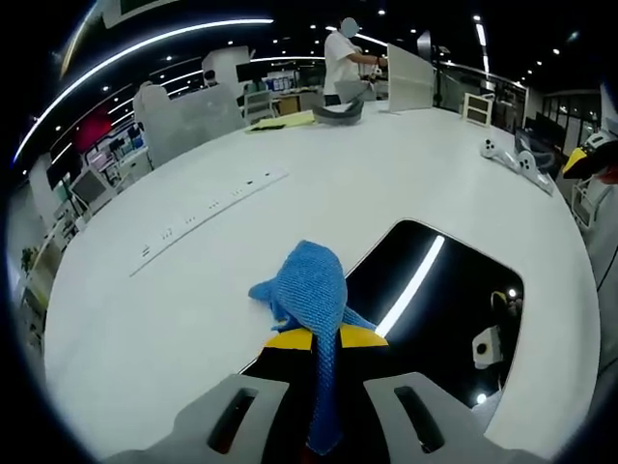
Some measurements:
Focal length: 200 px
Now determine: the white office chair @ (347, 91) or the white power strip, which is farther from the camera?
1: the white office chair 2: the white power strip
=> 1: the white office chair
